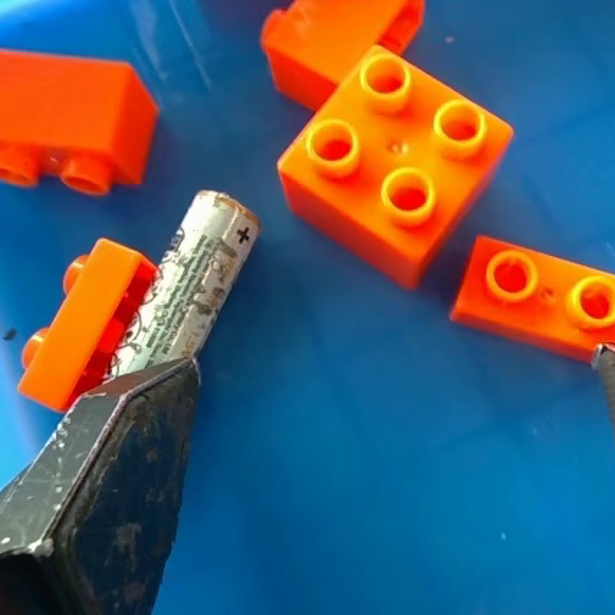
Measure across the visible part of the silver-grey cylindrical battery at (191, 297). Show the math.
True size ≈ 1.3 cm
Opposite edges: (154, 279), (219, 311)
Size in pixels = √((219 − 154)² + (311 − 279)²) = 72 px
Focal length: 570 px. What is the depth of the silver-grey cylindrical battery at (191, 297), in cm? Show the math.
Distance = focal length × true size ÷ size in pixels = 570 × 1.3 ÷ 72 = 10.3 cm
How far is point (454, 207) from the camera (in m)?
0.10
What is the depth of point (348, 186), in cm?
10.2
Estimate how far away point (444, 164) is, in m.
0.10
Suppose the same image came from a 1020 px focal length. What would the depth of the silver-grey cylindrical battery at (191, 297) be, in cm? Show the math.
Distance = focal length × true size ÷ size in pixels = 1020 × 1.3 ÷ 72 = 18.4 cm
